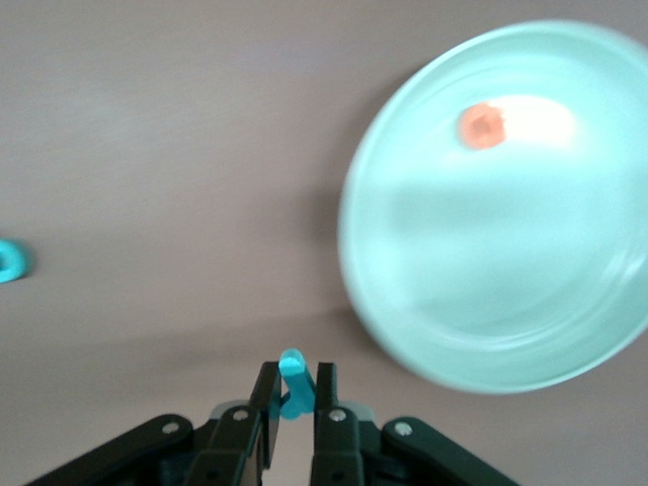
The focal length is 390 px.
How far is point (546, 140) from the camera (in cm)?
22.0
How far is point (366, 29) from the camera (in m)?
0.208
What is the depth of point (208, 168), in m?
0.218
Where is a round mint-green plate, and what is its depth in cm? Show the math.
Pixel: (493, 257)
Edge pixels: (493, 31), (493, 392)
Size in pixels = 392 - 31 = 361 px
Real size ≈ 19.7 cm
Depth = focal length × real size / size in pixels = 390 × 19.7 / 361 = 21.3 cm
